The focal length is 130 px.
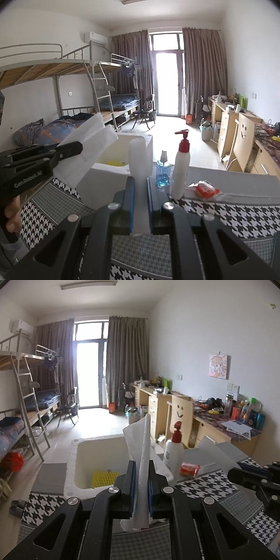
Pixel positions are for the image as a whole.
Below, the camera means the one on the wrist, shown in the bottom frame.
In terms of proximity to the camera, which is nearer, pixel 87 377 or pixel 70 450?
pixel 70 450

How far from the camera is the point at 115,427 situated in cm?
254.3

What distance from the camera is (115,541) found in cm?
18.9

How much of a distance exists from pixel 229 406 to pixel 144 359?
297.6cm

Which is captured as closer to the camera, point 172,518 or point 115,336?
point 172,518

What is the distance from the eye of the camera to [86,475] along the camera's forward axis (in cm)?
28.9

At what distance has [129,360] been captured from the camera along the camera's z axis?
340.6 centimetres

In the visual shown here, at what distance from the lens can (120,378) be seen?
3.496 metres

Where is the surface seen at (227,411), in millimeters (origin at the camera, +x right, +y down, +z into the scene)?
(853, -103, 1100)

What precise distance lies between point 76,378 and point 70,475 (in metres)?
3.697

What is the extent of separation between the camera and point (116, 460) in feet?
1.049

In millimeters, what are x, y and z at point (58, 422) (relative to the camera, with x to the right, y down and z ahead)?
(-1831, 30, 2591)

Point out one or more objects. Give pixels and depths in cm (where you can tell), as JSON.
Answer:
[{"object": "pale floor", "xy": [96, 426], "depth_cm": 254.8}, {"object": "bright glass door", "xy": [88, 370]}]

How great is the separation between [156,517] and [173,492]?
0.77 inches

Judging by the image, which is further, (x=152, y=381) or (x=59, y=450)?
(x=152, y=381)

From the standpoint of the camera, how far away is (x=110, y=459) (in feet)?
1.032

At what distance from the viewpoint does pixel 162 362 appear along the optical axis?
2.744 metres

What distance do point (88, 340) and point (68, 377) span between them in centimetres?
118.0
